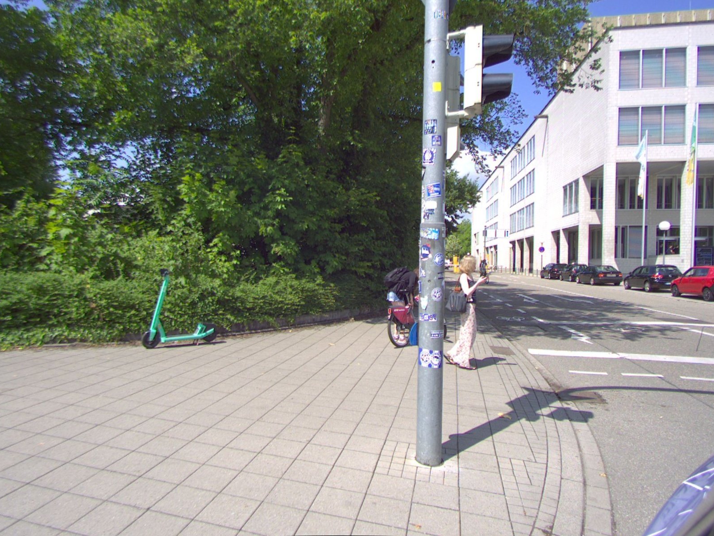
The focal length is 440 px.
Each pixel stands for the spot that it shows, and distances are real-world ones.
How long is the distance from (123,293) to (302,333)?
3137mm

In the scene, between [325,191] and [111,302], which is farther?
[325,191]

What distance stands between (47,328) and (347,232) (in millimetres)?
6338

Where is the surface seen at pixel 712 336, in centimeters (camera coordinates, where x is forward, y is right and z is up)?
(944, 734, -135)

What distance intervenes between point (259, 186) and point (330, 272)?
8.21 feet

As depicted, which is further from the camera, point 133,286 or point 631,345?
point 631,345

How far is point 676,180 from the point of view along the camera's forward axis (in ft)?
130

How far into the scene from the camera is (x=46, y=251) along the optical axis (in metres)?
7.01

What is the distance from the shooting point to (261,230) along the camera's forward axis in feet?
30.8

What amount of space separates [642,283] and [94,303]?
2823 cm

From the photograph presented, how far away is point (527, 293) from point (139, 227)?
57.0 feet

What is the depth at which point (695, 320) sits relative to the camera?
11785 mm

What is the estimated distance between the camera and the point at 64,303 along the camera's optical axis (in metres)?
6.59

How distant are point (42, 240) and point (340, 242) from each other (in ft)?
19.4

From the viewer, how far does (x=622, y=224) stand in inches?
1585

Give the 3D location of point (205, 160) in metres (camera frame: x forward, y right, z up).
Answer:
(9.73, -3.38, 2.30)

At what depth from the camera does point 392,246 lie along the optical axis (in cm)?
1276

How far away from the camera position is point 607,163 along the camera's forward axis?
116 feet

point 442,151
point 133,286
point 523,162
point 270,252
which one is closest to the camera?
point 442,151

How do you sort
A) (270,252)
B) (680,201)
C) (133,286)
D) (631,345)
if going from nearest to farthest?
1. (133,286)
2. (631,345)
3. (270,252)
4. (680,201)

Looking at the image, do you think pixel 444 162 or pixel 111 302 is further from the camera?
pixel 111 302

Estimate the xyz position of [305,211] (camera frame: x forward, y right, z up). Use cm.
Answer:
(1009, -119, 123)

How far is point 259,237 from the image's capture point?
410 inches
